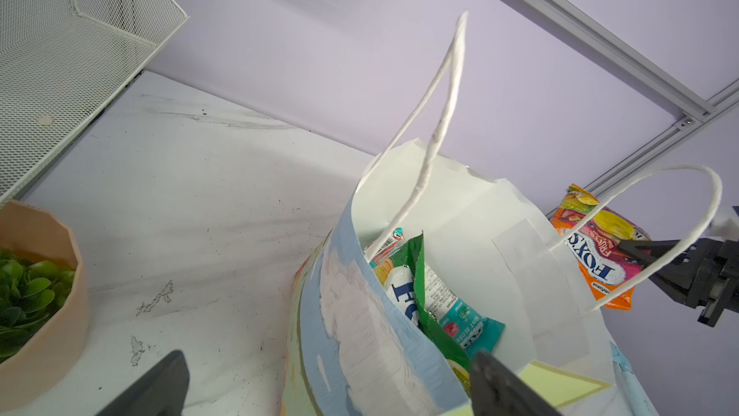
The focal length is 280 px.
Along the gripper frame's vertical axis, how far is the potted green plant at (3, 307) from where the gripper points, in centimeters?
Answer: In the gripper's frame, the vertical correction needed to align with the potted green plant at (3, 307) is 5.6 cm down.
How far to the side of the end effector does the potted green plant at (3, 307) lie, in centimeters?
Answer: 22.5 cm left to line up with the potted green plant at (3, 307).
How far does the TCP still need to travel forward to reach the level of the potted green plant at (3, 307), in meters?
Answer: Roughly 0.080 m ahead of the tips.
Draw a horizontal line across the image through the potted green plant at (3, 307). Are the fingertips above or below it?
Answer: The fingertips appear below the potted green plant at (3, 307) in the image.
